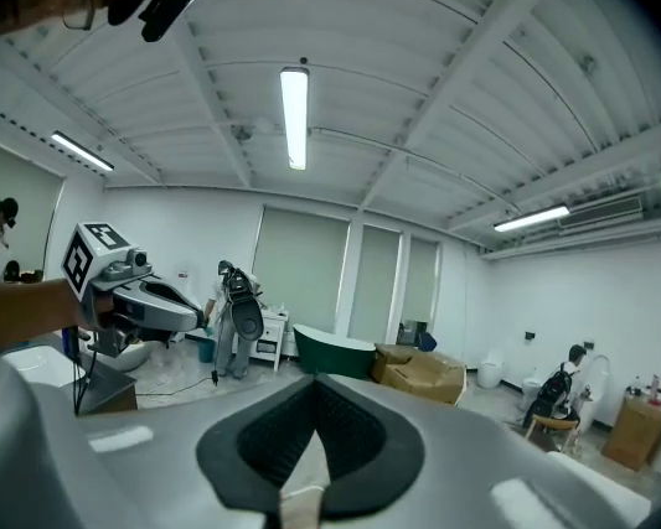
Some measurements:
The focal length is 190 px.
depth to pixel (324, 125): 1.84 metres
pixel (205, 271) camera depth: 2.93 metres
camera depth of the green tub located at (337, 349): 2.42 metres
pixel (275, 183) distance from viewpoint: 3.08 metres
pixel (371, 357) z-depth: 2.66 metres
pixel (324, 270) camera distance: 3.41 metres
